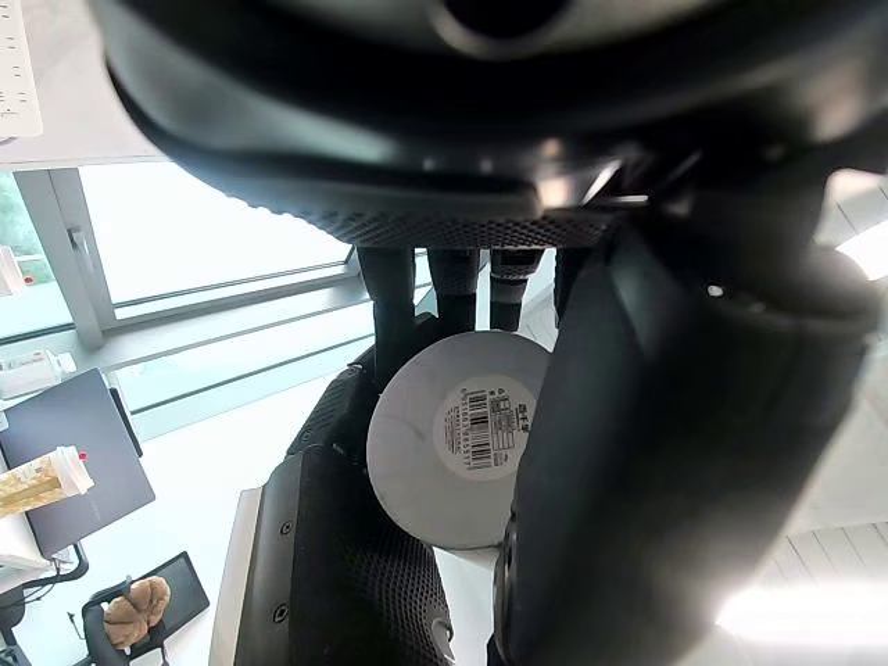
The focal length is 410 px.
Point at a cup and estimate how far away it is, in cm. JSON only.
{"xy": [53, 477], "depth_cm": 67.7}
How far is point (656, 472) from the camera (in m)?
0.049
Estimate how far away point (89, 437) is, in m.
0.929
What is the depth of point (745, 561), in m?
0.052
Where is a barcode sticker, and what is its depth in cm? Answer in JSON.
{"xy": [486, 416], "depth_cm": 10.6}
